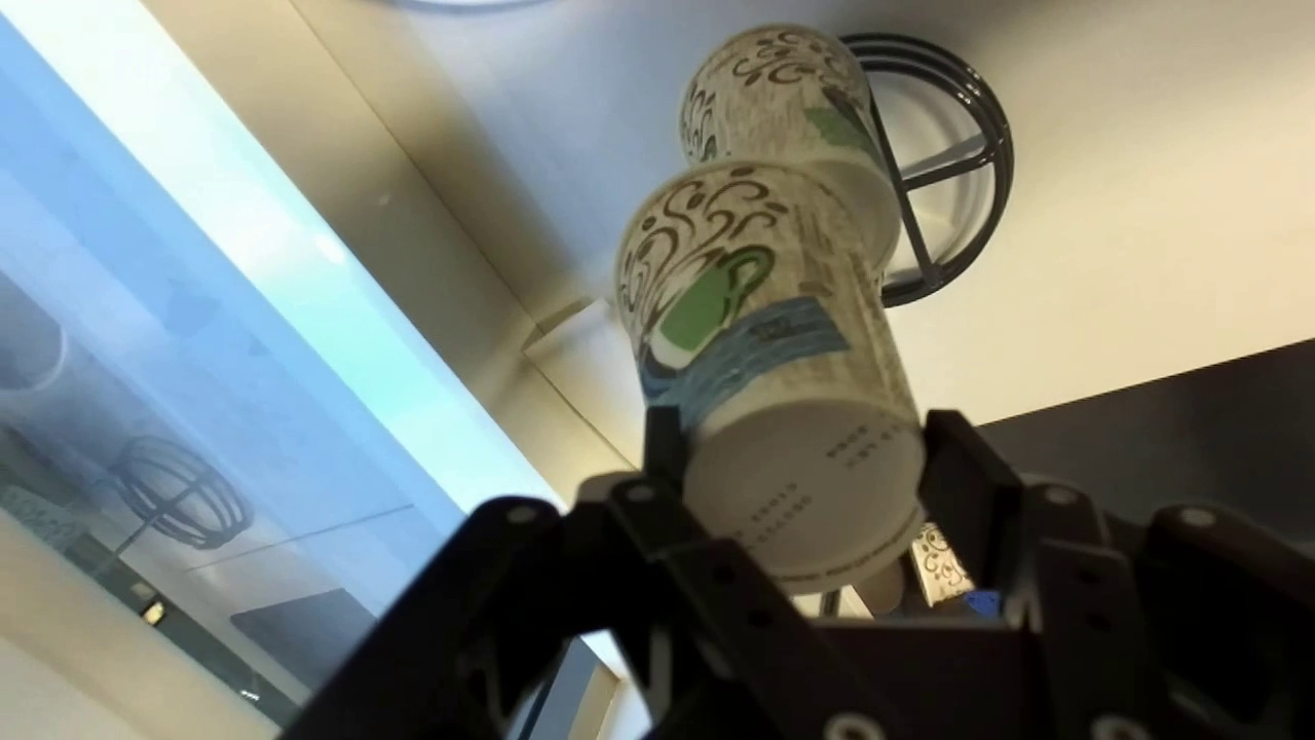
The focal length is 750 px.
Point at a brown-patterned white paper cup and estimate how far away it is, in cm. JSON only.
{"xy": [746, 301], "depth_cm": 16.9}
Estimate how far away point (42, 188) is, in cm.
55.4
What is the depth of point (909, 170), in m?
0.450
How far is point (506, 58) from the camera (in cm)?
48.3
